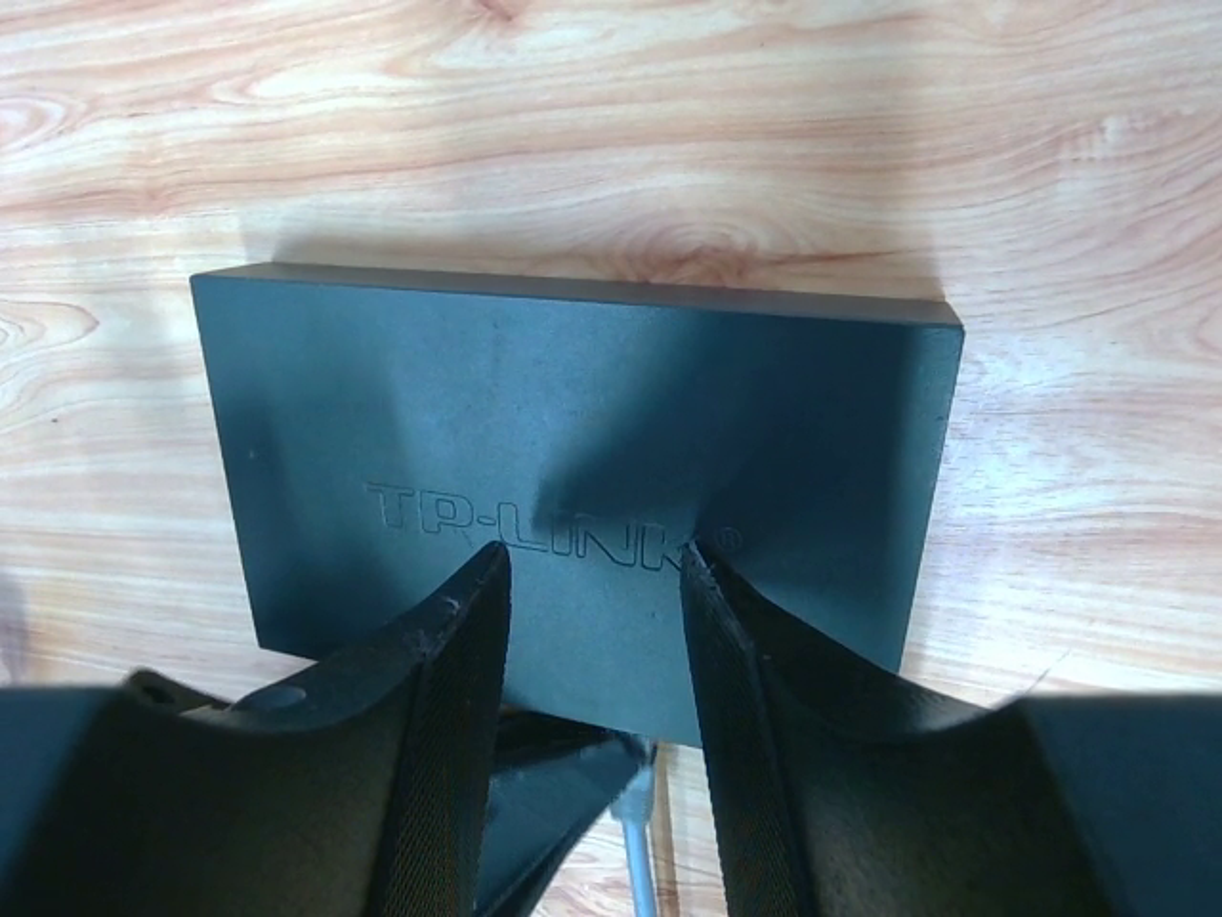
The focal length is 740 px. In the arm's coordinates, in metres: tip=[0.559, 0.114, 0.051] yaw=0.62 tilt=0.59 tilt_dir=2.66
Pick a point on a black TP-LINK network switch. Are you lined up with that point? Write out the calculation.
Black TP-LINK network switch: pixel (573, 421)
Going straight down, the gripper lands at: (604, 544)
Offset right in the image ≈ -0.006 m
Offset up in the image ≈ 0.026 m
Image right, in the arm's axes = (cos(yaw), sin(yaw)) = (cos(0.62), sin(0.62)) = (0.814, 0.581)
Image up, in the arm's axes = (-sin(yaw), cos(yaw)) = (-0.581, 0.814)
Move = offset right · image right + offset up · image up = -0.006 · (0.814, 0.581) + 0.026 · (-0.581, 0.814) = (-0.020, 0.018) m
New position = tip + move = (0.559, 0.114) + (-0.020, 0.018) = (0.539, 0.132) m
Distance to move = √((-0.020)² + 0.018²) = 0.027 m
Lined up (within 0.02 m)? 0.027 ≥ 0.02, so no
